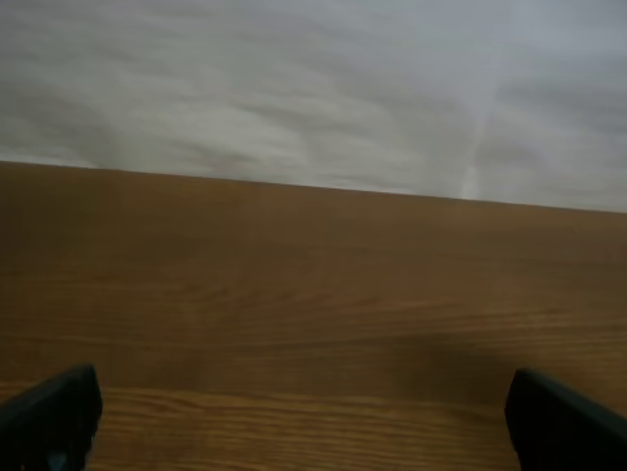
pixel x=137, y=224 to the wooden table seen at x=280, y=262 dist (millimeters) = 183
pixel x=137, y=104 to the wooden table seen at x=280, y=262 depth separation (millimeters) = 128
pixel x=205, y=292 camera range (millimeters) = 400
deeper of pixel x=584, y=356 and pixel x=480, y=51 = pixel x=480, y=51
